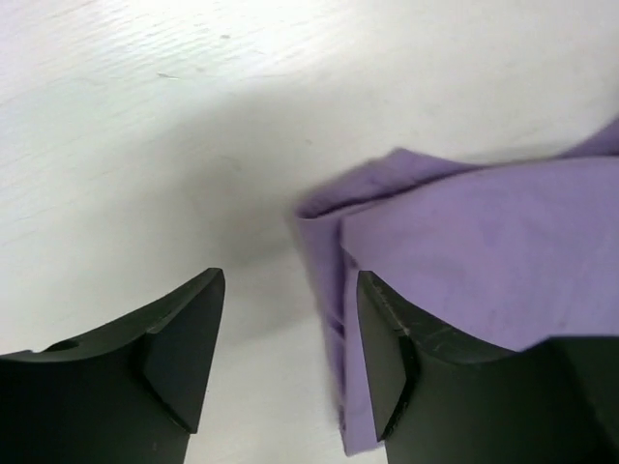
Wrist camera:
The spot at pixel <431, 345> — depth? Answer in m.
0.075
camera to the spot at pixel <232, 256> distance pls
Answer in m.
0.238
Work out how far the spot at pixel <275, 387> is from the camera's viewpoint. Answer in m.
0.290
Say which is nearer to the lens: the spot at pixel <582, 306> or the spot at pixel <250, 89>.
spot at pixel <250, 89>
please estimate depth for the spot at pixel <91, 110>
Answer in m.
0.189
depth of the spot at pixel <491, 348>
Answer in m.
0.074
